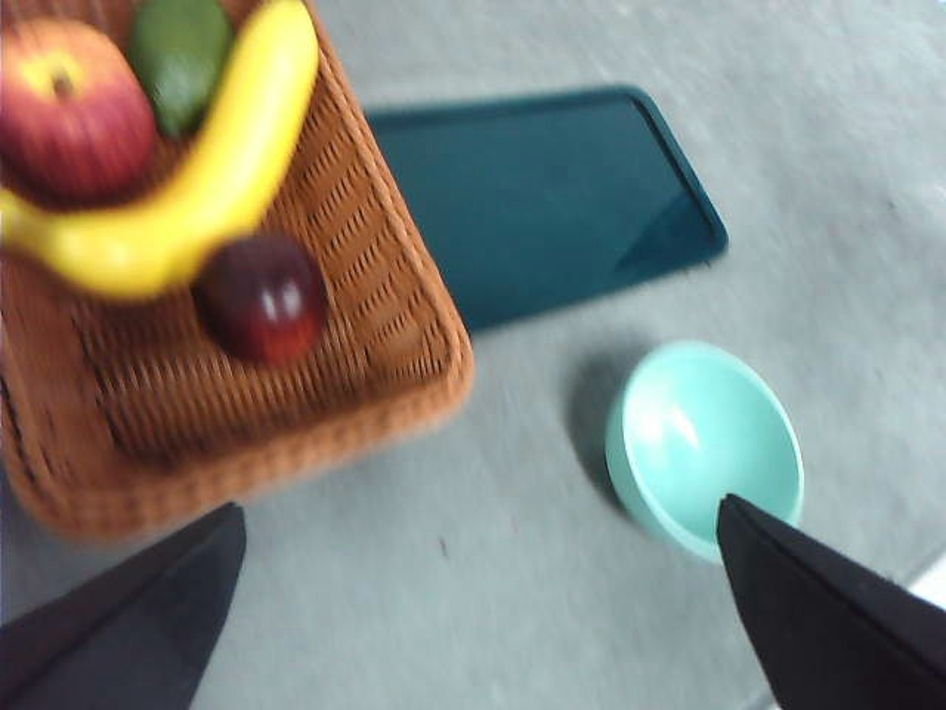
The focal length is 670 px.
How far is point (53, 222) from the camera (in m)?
0.278
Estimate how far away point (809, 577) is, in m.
0.091
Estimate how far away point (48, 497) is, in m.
0.249
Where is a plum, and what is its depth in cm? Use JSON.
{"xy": [262, 299], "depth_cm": 30.0}
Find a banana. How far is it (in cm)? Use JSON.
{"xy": [194, 163], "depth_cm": 33.4}
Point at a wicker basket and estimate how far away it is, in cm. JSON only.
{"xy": [371, 317], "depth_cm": 36.7}
